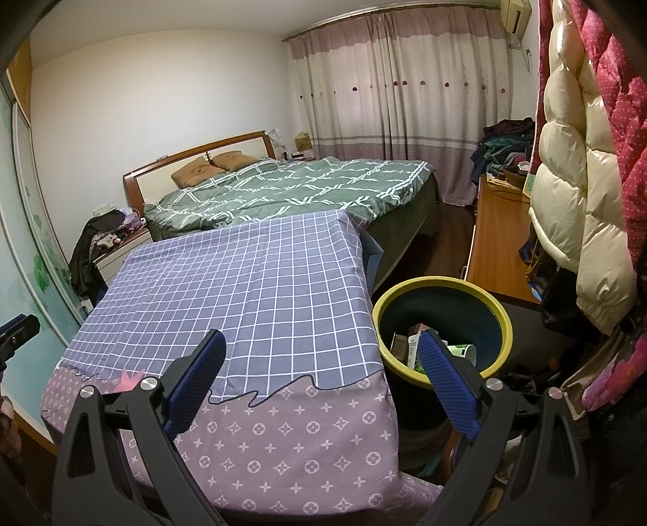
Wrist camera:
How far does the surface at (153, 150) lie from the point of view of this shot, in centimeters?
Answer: About 190.7cm.
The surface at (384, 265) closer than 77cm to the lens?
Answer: no
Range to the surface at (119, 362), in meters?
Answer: Roughly 0.270m from the viewpoint.
